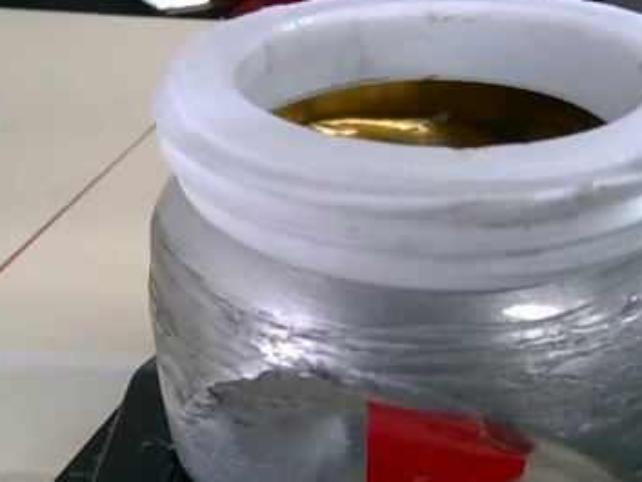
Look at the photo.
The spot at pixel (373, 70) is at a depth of 2.8 in.
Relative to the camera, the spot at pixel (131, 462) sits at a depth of 2.6 in.
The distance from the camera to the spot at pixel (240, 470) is 2.3 in.
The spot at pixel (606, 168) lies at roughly 1.9 in from the camera.
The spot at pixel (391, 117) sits 2.9 in from the camera.
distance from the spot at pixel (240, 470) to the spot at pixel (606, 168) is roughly 1.5 in
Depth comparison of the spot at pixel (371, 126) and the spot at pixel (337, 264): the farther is the spot at pixel (371, 126).
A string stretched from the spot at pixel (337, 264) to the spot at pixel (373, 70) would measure 1.1 in.
